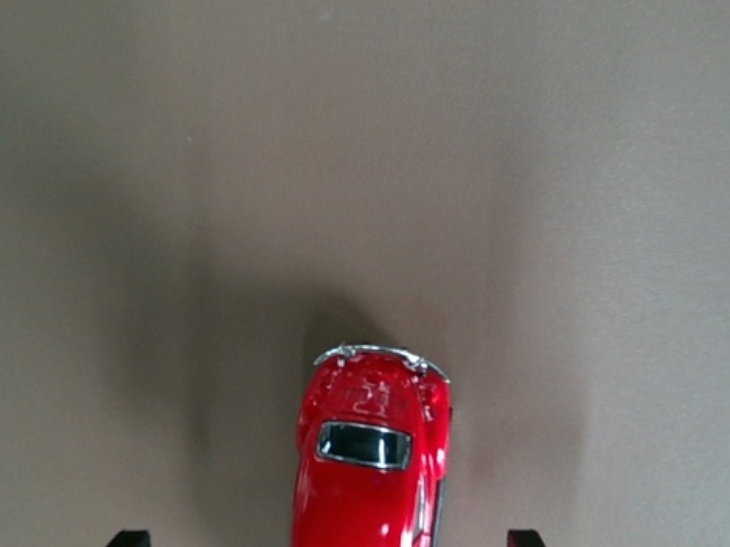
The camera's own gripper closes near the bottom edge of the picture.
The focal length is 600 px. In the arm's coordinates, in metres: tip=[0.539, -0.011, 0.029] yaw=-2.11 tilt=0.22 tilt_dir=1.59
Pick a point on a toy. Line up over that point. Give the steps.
Toy: pixel (368, 533)
Going straight down, the gripper lands at: (330, 542)
Gap right in the image ≈ 0.012 m
Gap up in the image ≈ 0.009 m
Image right, in the arm's axes = (cos(yaw), sin(yaw)) = (cos(-2.11), sin(-2.11)) = (-0.513, -0.858)
Image up, in the arm's axes = (-sin(yaw), cos(yaw)) = (0.858, -0.513)
Move = gap right * image right + gap up * image up = 0.012 * (-0.513, -0.858) + 0.009 * (0.858, -0.513) = (0.002, -0.015) m
New position = tip + move = (0.539, -0.011) + (0.002, -0.015) = (0.541, -0.026) m
Length of the move = sqrt(0.002^2 + (-0.015)^2) = 0.015 m
Lined up before moving (within 0.02 m)? 0.015 < 0.02, so yes
